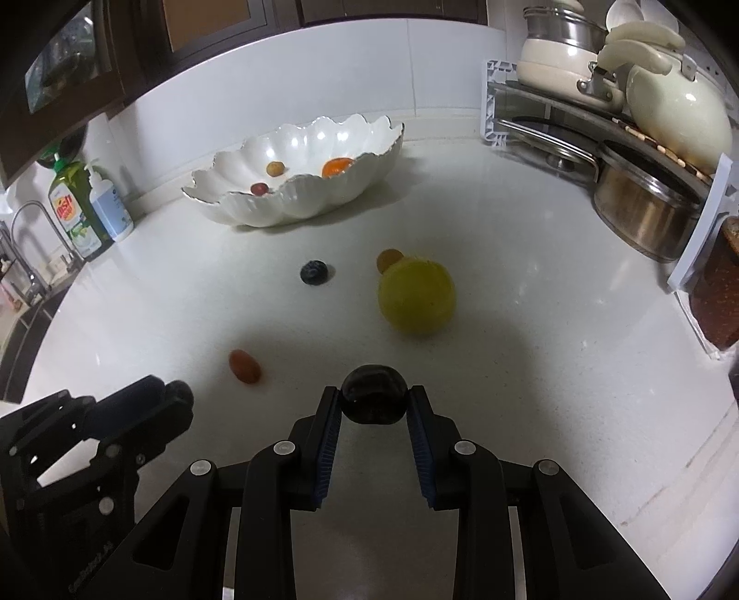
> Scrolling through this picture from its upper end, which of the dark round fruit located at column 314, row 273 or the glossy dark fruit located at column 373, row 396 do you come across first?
The dark round fruit
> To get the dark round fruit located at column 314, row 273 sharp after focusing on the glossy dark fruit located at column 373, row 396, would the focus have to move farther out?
Yes
